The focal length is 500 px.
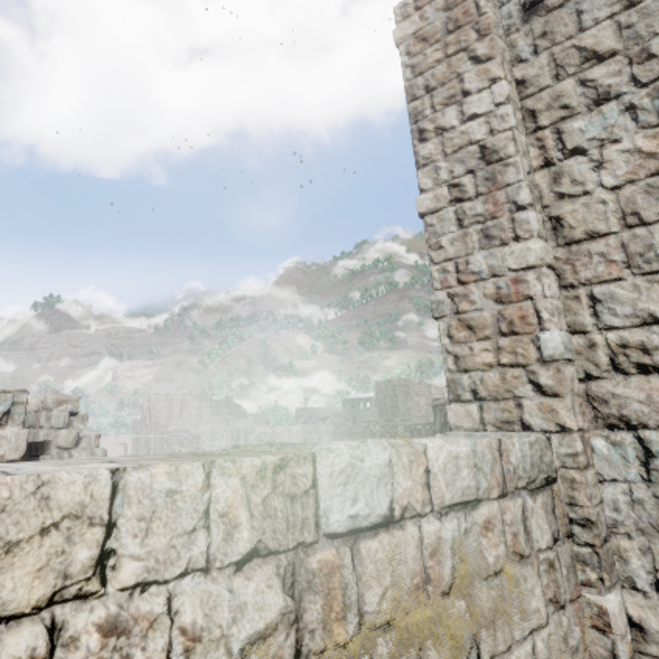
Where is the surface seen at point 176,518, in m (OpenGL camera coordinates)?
(-0.64, -0.76, -2.10)

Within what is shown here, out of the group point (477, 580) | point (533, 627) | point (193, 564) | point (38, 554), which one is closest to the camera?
point (38, 554)

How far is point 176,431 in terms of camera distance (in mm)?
76680

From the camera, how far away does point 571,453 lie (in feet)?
17.4

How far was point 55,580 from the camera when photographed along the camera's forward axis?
67.7 inches

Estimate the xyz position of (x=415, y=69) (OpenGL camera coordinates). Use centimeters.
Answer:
(117, 362, -664)

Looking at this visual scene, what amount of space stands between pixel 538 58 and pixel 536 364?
3.64 metres

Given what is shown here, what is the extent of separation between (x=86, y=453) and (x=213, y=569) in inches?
428

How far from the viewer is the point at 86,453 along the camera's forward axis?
1155 centimetres

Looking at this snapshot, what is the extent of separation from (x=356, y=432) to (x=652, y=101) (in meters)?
51.2

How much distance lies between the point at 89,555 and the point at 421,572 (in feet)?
7.15

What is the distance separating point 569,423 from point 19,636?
16.2 feet

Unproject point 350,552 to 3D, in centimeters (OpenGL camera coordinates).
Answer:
(9, -117, -288)

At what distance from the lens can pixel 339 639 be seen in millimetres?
2724

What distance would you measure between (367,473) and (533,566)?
92.7 inches

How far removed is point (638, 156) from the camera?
5.28 metres

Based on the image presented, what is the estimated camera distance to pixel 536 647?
4.33m

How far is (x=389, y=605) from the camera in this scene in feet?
9.95

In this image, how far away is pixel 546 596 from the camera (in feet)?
15.2

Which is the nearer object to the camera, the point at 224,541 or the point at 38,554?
the point at 38,554

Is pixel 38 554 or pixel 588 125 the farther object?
pixel 588 125

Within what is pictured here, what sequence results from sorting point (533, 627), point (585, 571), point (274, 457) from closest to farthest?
point (274, 457), point (533, 627), point (585, 571)

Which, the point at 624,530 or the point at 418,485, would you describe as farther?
the point at 624,530
